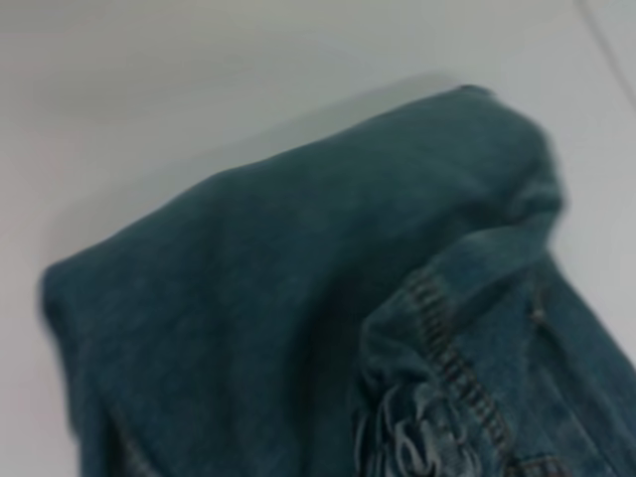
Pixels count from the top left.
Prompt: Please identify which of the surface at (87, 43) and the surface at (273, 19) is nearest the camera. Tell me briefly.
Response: I'd say the surface at (87, 43).

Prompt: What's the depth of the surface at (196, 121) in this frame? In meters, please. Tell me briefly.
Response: Maybe 0.255m.

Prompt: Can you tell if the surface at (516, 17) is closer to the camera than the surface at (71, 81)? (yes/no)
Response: no

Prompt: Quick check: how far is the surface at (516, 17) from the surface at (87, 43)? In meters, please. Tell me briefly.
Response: Roughly 0.233m in a straight line.

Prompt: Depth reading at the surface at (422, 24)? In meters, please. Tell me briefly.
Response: I'd say 0.316m.

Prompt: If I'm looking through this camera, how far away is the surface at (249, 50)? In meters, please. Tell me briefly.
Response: About 0.271m from the camera.

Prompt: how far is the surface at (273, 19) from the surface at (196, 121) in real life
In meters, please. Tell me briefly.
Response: Looks like 0.065m.

